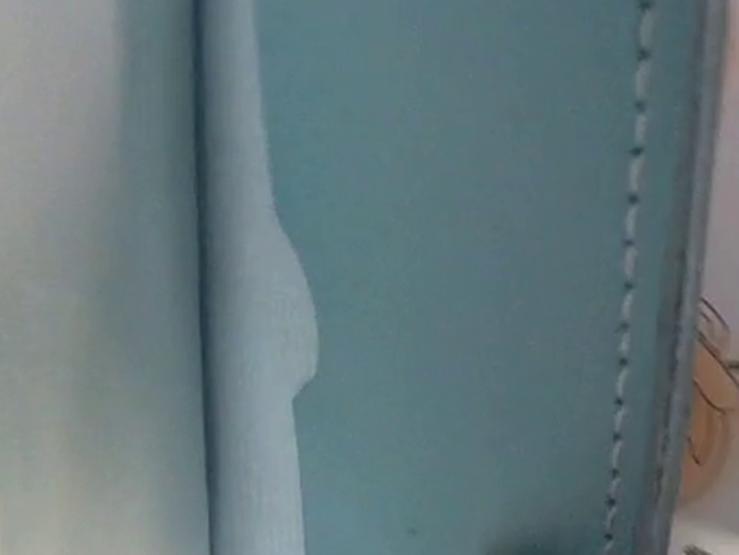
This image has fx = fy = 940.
depth at the spot at pixel column 172, row 549: 5.0 in
distance camera to the spot at pixel column 253, row 460: 4.8 in
depth reading for the spot at pixel column 235, row 94: 4.3 in
the spot at pixel column 727, row 373 observed depth: 3.9 in
the spot at pixel column 385, row 353 camera range: 4.2 in
the spot at pixel column 140, row 358 depth value: 4.5 in
